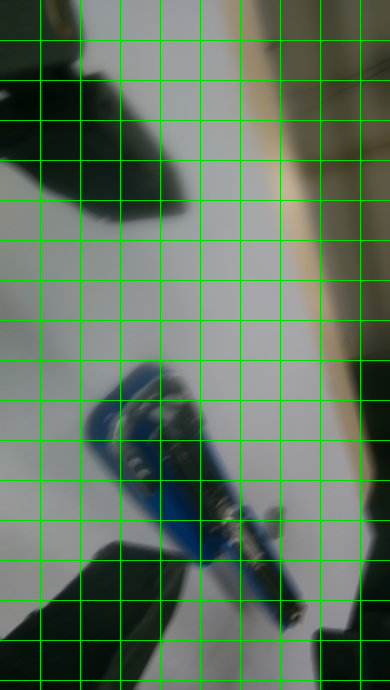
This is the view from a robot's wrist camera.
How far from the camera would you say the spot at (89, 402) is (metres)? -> 0.170 meters
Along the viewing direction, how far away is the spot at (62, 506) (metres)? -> 0.161 meters
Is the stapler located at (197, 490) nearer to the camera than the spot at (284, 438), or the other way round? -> the stapler located at (197, 490)
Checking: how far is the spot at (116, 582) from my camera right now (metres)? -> 0.080 meters
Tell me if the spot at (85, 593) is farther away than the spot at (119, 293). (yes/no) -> no
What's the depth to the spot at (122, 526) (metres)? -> 0.185 meters
